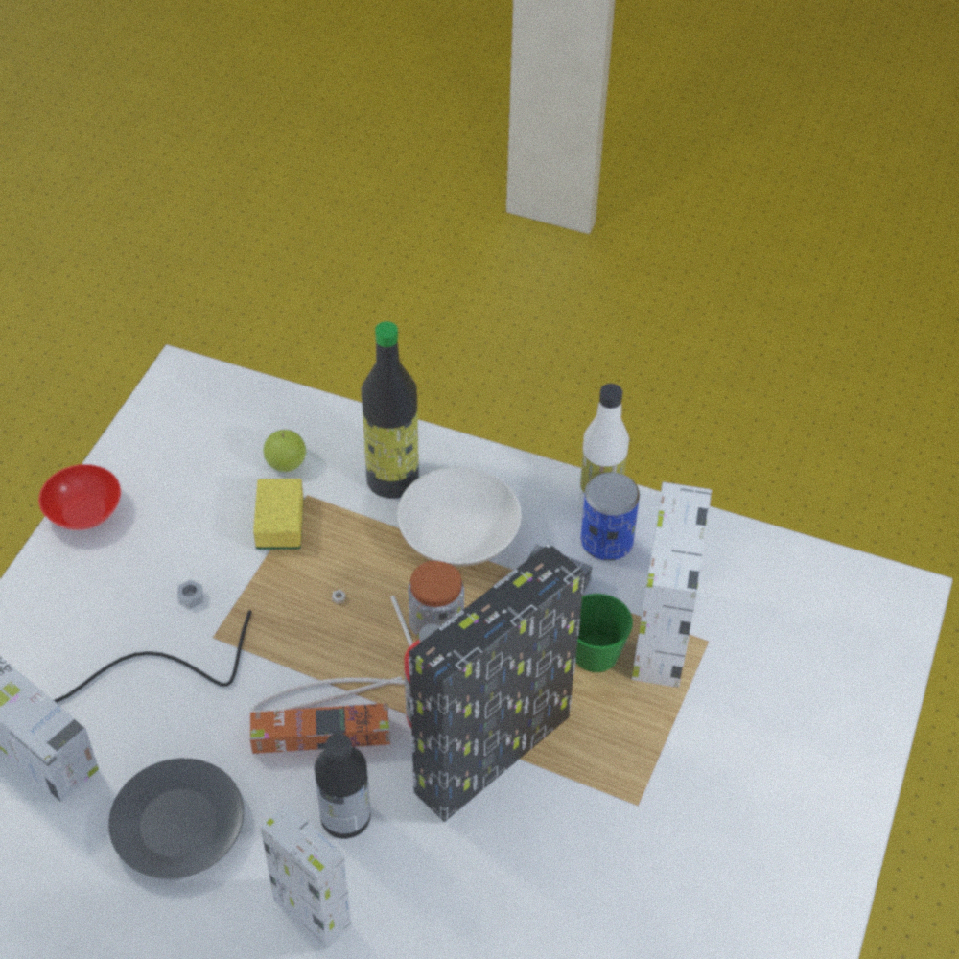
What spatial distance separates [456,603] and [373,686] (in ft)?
0.495

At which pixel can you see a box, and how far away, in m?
(671,584), 1.999 m

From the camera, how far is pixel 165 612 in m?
2.224

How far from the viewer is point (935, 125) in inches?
152.76

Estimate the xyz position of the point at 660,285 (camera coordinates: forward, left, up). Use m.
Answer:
(3.523, -0.384, 0.412)

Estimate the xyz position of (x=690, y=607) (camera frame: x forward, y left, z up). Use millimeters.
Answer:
(2019, -256, -156)

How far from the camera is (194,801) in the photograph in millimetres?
2039

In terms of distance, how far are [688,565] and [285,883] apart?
23.88 inches

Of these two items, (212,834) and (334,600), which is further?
(334,600)

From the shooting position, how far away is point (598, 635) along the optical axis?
7.225 feet

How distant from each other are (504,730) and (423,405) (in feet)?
4.546

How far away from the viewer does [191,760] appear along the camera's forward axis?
2059 mm

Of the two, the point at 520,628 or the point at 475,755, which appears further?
the point at 475,755

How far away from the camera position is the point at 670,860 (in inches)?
78.78

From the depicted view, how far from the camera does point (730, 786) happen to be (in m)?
2.066

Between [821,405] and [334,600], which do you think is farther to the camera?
[821,405]

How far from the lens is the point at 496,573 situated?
227.1 centimetres

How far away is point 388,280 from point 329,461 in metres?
1.194
